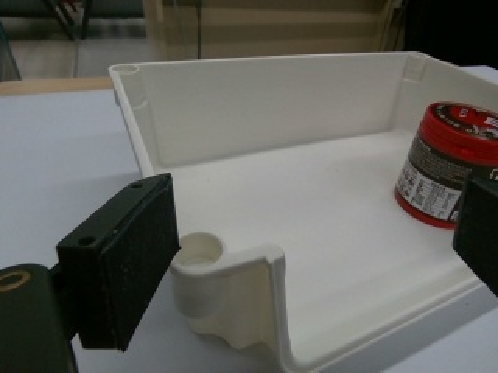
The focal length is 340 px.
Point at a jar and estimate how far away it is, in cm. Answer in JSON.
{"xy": [455, 163], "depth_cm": 21.9}
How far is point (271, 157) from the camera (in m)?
0.31
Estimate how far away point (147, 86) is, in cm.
24.2
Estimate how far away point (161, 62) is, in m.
0.24
